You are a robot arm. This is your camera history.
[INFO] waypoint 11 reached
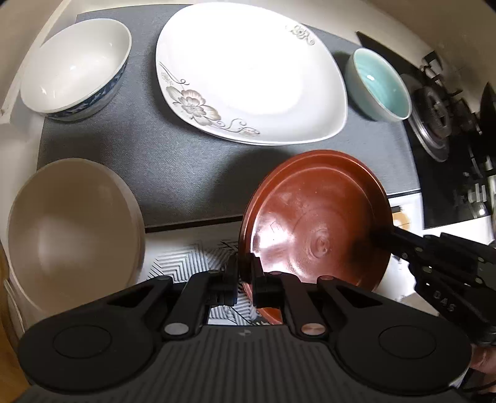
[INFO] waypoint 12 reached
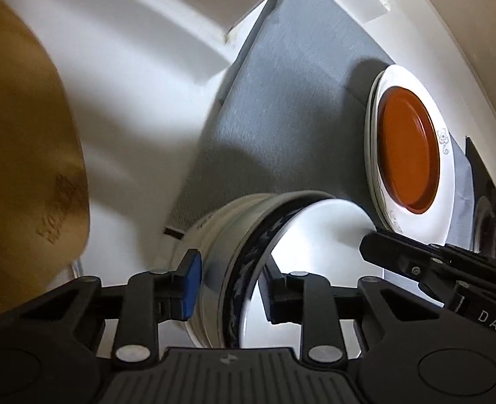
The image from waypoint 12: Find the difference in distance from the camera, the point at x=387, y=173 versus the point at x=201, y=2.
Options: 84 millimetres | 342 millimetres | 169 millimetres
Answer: 169 millimetres
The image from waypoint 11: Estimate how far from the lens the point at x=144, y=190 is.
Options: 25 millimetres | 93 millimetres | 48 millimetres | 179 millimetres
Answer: 179 millimetres
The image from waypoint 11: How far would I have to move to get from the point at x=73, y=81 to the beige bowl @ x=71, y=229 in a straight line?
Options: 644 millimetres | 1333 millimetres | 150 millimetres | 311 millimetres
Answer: 150 millimetres
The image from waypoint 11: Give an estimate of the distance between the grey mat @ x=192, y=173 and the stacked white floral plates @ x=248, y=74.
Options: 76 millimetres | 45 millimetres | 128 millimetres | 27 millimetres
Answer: 128 millimetres
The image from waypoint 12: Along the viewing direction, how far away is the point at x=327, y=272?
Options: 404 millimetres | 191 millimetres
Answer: 191 millimetres
